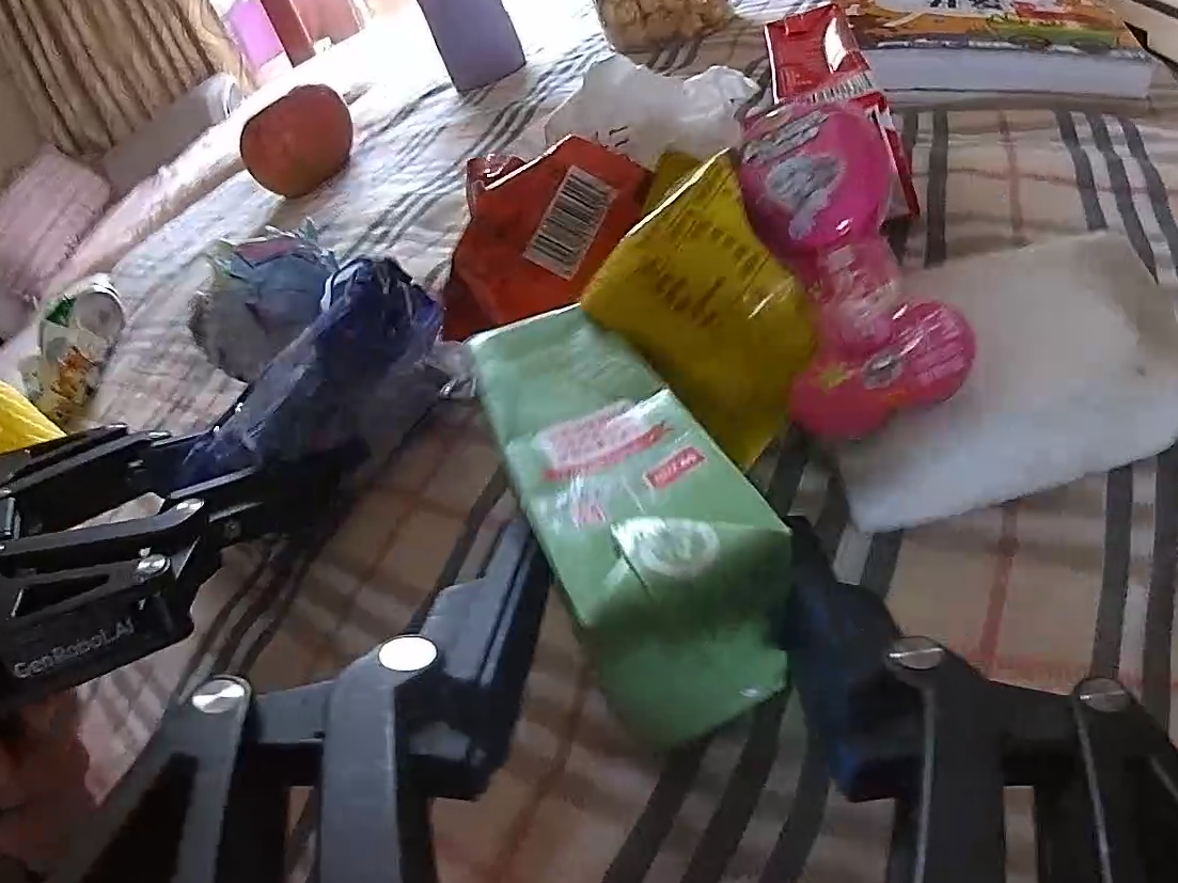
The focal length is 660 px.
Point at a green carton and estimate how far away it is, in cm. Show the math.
Location: (642, 504)
Edge pixels: (546, 555), (739, 470)
Span in the image = sqrt((739 - 546)**2 + (555 - 470)**2) = 211 px
Real span ~ 3.1 cm
Depth = focal length * real span / span in the image = 660 * 3.1 / 211 = 9.7 cm
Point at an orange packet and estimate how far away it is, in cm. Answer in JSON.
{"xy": [551, 237], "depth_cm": 17.6}
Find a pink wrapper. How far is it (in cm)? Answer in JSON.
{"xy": [834, 269], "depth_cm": 12.7}
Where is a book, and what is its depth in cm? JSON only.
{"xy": [994, 29], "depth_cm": 24.3}
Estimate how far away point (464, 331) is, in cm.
17.6
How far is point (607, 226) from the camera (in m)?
0.176
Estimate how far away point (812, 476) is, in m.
0.144
